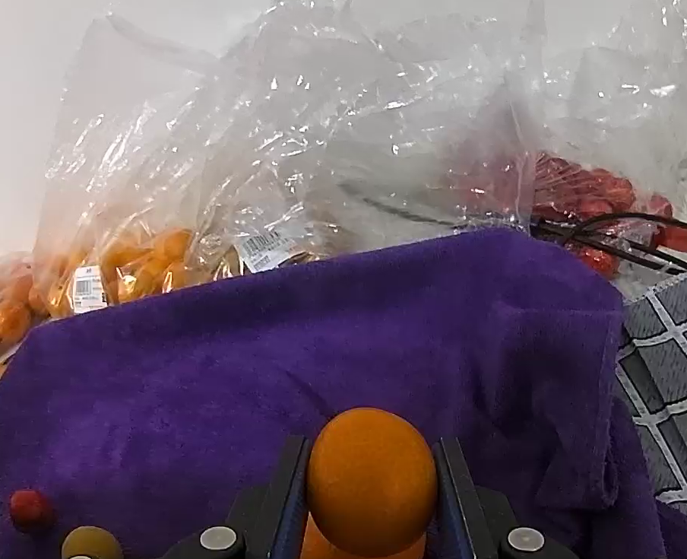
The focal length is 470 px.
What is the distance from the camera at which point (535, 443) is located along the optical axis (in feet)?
0.520

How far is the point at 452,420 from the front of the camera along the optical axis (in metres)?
0.181

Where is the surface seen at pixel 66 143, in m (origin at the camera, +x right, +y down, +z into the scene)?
(-0.213, -0.109, 0.304)

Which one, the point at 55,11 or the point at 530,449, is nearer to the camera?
the point at 530,449

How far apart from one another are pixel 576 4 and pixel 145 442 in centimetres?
44.5

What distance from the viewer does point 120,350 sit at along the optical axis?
270mm

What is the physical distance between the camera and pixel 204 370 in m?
0.251

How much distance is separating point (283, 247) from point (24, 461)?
0.208 m

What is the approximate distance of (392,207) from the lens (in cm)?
27.3

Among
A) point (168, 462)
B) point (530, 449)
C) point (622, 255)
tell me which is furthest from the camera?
point (622, 255)

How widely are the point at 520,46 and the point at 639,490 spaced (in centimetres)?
19.3

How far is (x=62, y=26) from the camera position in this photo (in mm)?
312

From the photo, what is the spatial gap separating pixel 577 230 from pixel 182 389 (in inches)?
9.52

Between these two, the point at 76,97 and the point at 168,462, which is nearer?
the point at 168,462

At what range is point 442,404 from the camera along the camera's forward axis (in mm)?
192

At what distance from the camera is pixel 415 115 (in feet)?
0.751

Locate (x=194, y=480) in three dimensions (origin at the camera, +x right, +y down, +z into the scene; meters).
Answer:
(-0.069, 0.089, 0.192)

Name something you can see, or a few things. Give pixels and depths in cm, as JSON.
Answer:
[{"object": "purple towel", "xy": [288, 370], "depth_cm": 23.4}]
